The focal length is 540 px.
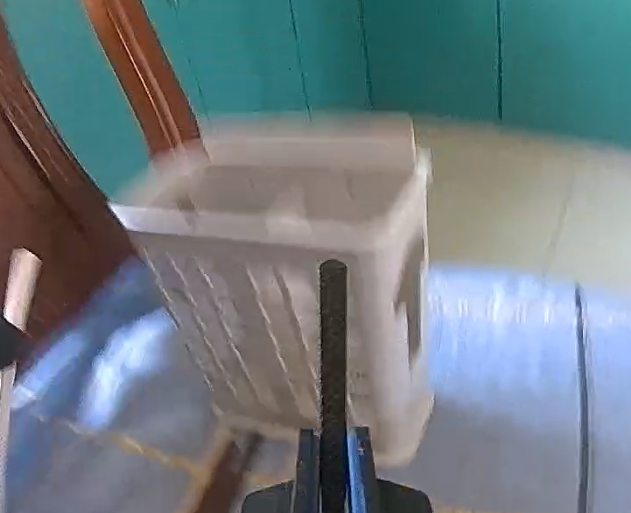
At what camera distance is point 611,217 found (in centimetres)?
117.7

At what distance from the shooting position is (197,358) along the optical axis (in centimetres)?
31.5

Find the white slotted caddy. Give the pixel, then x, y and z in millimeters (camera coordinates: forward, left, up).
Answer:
(292,268), at (227, 10, -5)

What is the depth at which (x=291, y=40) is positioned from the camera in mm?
1259

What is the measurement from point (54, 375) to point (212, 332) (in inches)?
6.39

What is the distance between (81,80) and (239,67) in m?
0.42

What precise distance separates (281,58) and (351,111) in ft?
1.36

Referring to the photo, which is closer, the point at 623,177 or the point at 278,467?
the point at 278,467

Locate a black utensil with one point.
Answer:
(333, 347)

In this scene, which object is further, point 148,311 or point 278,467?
point 148,311

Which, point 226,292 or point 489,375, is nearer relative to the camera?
point 226,292

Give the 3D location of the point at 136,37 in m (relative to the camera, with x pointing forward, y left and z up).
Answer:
(0.377, 0.138, 0.171)

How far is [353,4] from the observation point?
58.09 inches

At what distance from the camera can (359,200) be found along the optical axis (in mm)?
276

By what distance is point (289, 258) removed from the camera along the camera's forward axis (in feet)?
0.73

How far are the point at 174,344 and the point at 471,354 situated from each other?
0.21 meters

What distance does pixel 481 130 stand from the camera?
157.2 centimetres

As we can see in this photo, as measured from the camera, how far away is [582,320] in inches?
13.17

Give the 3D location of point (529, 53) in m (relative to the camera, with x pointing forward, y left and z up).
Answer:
(1.355, -0.587, 0.580)
